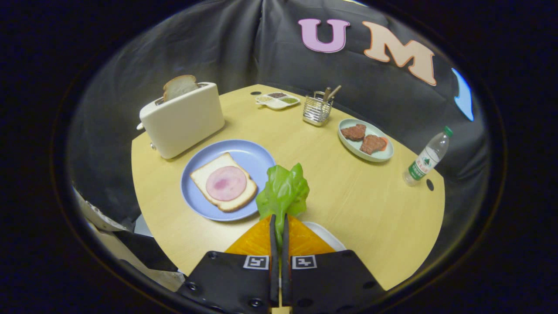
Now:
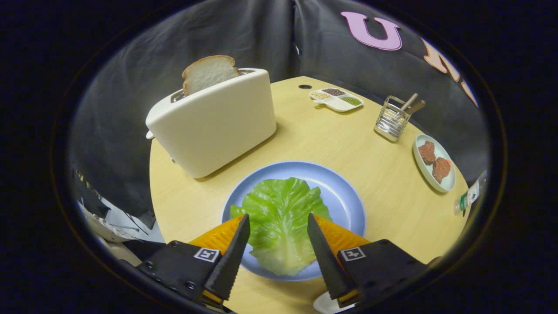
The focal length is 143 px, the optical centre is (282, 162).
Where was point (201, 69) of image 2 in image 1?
[174, 85]
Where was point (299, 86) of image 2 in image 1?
[251, 93]
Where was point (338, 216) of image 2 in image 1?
[260, 174]
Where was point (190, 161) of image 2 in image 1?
[165, 144]
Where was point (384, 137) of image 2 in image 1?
[310, 123]
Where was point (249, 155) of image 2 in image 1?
[204, 143]
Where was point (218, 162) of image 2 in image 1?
[183, 147]
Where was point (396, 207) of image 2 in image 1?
[317, 172]
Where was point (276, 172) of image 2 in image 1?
[219, 149]
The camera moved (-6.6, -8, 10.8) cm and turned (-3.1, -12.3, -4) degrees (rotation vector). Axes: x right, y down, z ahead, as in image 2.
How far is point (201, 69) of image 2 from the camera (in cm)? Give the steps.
Match in image 1: (174, 85)
Lens distortion: too large to triangulate
Estimated depth ≈ 14.1 cm
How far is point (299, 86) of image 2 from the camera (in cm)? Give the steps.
Match in image 1: (251, 93)
Lens distortion: too large to triangulate
Estimated depth ≈ 52.7 cm
